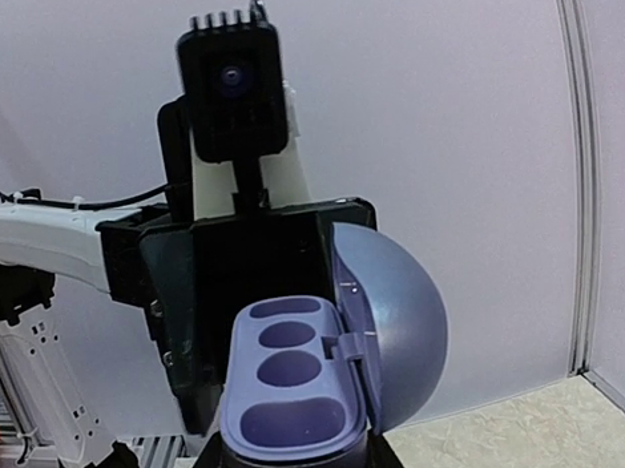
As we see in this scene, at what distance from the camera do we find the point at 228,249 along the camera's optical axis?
0.564ft

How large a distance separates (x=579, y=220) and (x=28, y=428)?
1034 millimetres

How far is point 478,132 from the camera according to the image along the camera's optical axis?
2.063 ft

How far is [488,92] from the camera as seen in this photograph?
2.020ft

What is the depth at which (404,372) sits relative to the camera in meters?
0.08

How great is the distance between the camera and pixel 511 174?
648 mm

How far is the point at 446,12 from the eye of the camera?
0.58 m

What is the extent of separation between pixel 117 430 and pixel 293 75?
25.95 inches

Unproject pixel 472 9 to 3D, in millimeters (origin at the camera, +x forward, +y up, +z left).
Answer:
(584, 326, -240)

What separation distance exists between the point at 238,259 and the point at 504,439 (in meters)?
0.60

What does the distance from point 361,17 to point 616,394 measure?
2.362 ft

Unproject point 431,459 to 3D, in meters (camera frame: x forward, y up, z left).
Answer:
(0.583, -0.323, -0.173)

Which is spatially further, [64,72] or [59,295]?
[59,295]

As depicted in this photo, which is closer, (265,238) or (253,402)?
(253,402)

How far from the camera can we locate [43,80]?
555 millimetres

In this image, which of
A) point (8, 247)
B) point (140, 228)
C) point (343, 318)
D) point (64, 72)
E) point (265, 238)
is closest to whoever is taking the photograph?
point (343, 318)

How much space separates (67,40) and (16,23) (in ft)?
0.33

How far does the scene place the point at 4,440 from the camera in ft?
2.19

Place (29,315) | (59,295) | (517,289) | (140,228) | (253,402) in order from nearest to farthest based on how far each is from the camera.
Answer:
1. (253,402)
2. (140,228)
3. (29,315)
4. (59,295)
5. (517,289)

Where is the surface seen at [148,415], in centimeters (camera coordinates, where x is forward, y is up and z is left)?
(70.0, -31.3, 27.7)

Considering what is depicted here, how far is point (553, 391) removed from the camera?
26.14 inches

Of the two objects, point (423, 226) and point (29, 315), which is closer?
point (29, 315)
